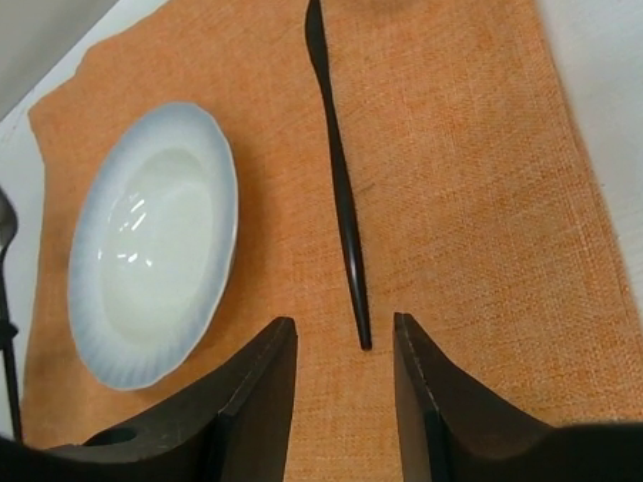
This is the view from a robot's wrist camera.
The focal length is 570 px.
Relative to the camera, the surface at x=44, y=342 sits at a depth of 46.8 cm.
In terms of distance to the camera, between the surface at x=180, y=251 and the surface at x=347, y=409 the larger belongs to the surface at x=180, y=251.
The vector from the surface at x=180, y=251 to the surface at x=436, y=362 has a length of 28.7 cm.
